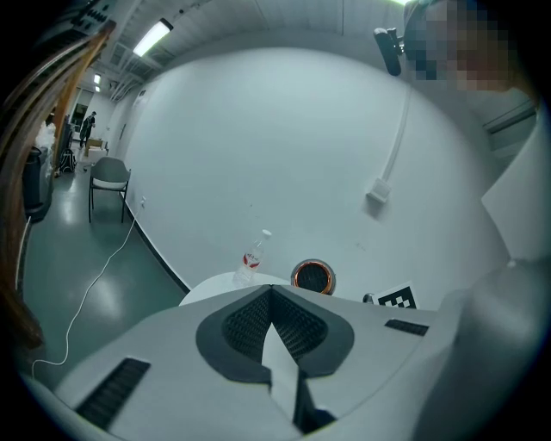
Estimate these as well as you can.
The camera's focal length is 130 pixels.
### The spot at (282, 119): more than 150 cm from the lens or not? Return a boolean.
False

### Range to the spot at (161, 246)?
Roughly 100.9 cm from the viewpoint.

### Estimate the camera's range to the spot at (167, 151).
Looks like 90.7 cm.

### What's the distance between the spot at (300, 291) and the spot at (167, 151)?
About 146.4 cm.

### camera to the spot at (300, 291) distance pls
Roughly 9.6 cm from the viewpoint.

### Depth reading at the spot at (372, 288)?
About 54.6 cm.

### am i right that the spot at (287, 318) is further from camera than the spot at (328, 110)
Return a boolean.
False

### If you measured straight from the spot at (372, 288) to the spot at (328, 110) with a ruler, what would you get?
~97.2 cm

